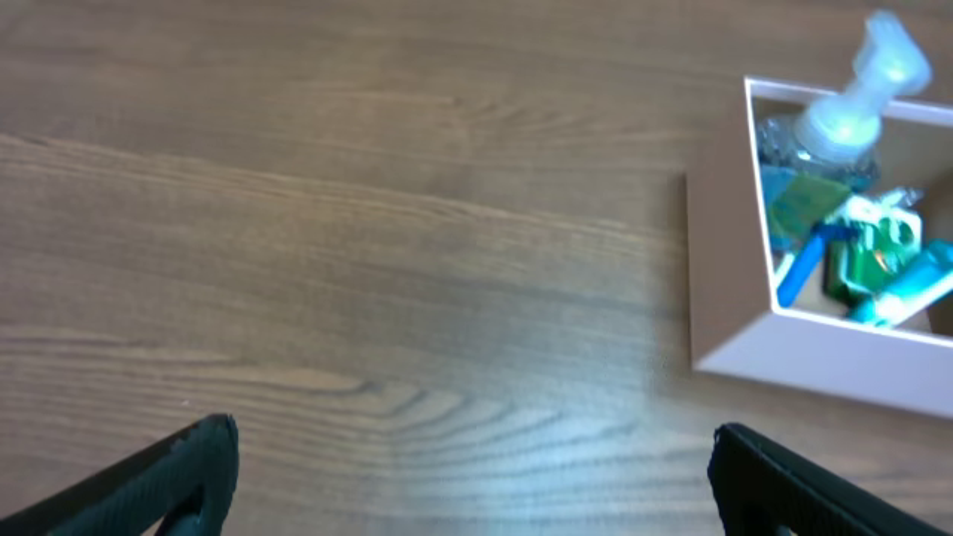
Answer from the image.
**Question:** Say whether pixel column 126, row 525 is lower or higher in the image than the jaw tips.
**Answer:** Lower.

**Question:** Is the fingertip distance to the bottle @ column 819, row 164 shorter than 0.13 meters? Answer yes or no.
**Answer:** No.

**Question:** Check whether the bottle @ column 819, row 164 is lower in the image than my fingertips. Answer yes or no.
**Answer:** No.

